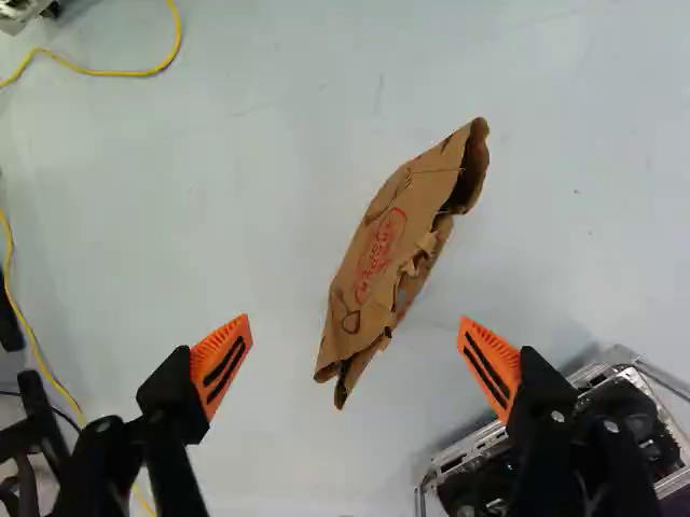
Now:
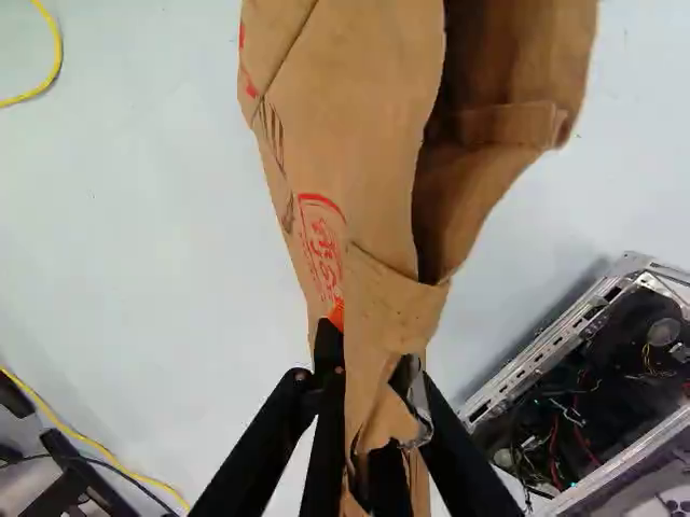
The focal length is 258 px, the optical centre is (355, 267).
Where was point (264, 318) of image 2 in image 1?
[276, 318]
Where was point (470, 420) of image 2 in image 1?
[441, 470]
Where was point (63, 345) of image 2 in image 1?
[78, 292]
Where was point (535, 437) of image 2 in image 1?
[501, 500]
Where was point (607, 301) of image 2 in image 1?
[592, 385]
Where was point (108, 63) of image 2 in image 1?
[217, 70]
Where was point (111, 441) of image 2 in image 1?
[85, 397]
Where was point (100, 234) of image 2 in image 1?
[157, 204]
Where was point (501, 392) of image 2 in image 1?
[479, 449]
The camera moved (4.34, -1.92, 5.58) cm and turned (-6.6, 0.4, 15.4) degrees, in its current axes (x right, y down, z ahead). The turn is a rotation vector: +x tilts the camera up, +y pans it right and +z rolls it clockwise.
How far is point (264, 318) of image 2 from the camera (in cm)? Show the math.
Same point in image 1: (276, 318)
Lens distortion: small
Corrected for the turn = (276, 318) rotated by (6.6, -0.4, -15.4) degrees = (288, 307)
Shift in x = 288 − 264 = 24 px
Pixels from centre = 288 − 355 = -67 px
Depth = (focal length × move right − pixels from centre × move ahead) / shift = (258 × 4.34 − (-67) × 5.58) / 24 = (1119.72 − (-373.86)) / 24 = 1493.58 / 24 = 62.2 cm
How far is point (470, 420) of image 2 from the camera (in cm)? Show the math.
Same point in image 1: (441, 470)
Lens distortion: small
Corrected for the turn = (441, 470) rotated by (6.6, -0.4, -15.4) degrees = (476, 399)
Shift in y = 399 − 420 = -21 px
Pixels from centre = 399 − 267 = 132 px
Depth = (focal length × move down − pixels from centre × move ahead) / shift = (258 × (-1.92) − 132 × 5.58) / (-21) = (-495.36 − 736.56) / (-21) = -1231.92 / (-21) = 58.7 cm
